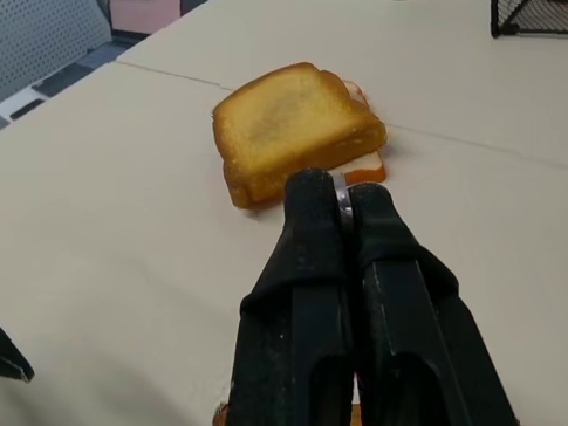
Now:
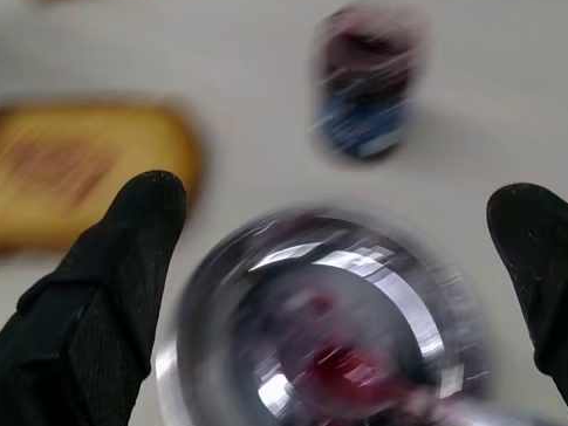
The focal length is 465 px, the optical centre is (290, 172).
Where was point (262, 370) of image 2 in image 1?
out of view
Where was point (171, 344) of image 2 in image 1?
out of view
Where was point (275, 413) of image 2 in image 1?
out of view
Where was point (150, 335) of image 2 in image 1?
on the gripper
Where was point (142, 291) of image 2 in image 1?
on the gripper
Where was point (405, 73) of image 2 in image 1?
out of view
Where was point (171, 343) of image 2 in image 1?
out of view
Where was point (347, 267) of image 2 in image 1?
out of view
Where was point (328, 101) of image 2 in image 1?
out of view
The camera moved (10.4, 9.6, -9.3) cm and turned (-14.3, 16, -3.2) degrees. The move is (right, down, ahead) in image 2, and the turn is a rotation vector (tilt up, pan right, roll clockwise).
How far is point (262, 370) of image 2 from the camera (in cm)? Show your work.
Same point in image 1: out of view, so can't triangulate
Depth by eye ~ 21.3 cm
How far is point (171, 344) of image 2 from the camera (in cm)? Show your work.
Same point in image 1: out of view, so can't triangulate
Depth by eye ~ 22.1 cm
